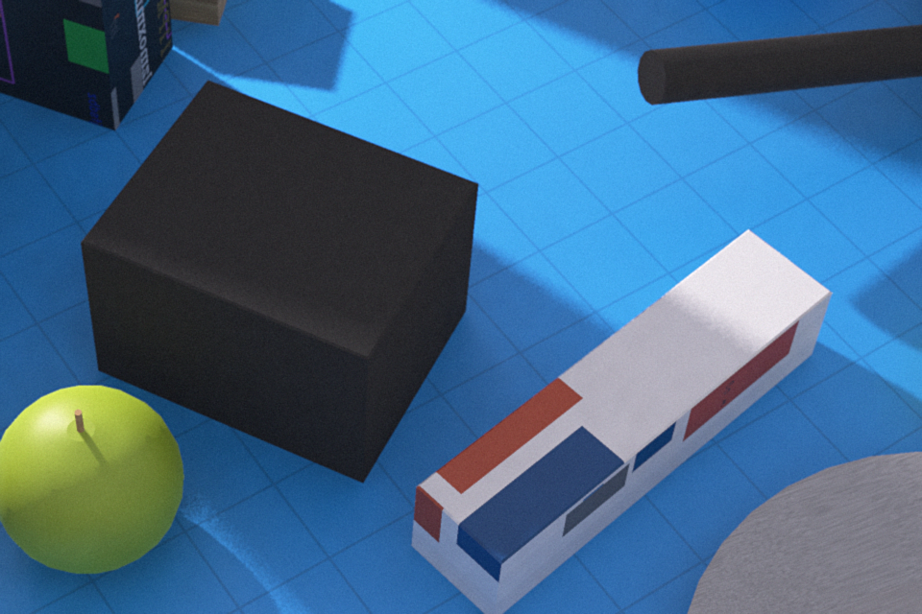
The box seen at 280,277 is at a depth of 0.69 meters.
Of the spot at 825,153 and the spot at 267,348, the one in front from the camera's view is the spot at 267,348.
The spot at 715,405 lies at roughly 0.73 meters from the camera.
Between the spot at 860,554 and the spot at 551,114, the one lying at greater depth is the spot at 551,114.
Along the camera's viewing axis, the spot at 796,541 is 0.71 meters out.
